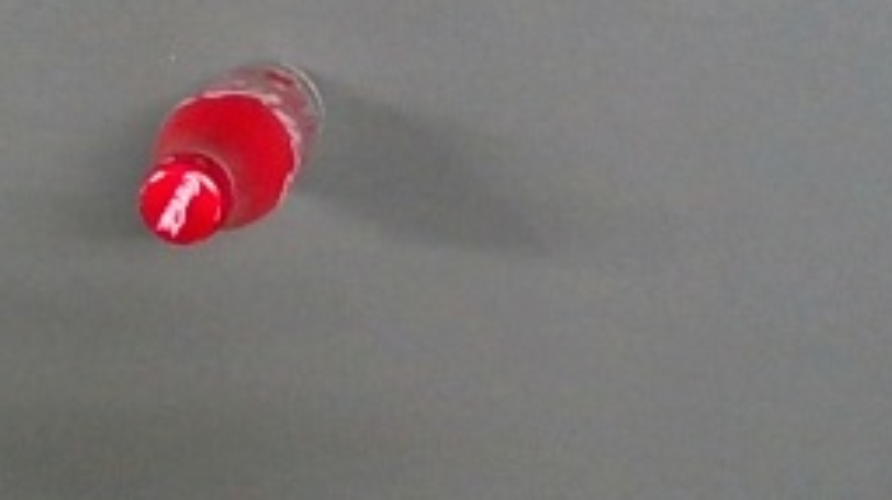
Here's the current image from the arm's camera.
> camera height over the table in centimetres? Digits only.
59.3
